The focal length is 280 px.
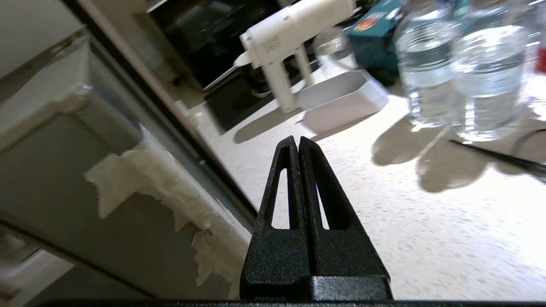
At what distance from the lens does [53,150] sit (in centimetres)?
10.4

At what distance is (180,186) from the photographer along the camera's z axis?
12.6cm

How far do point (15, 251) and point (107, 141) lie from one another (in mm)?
909

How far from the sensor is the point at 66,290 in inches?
28.79

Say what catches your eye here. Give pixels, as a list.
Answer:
- counter (384, 204)

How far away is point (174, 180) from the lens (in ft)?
0.406

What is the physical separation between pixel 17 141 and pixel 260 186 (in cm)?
39.9

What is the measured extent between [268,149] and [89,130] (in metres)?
0.441

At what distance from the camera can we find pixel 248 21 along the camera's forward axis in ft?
2.917

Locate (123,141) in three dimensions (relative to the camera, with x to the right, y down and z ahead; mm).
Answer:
(-61, -6, 112)

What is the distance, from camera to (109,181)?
0.119 metres

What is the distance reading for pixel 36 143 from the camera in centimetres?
10.1

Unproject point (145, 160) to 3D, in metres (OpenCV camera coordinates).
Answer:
(-0.053, 0.002, 0.114)

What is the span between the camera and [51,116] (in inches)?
3.85
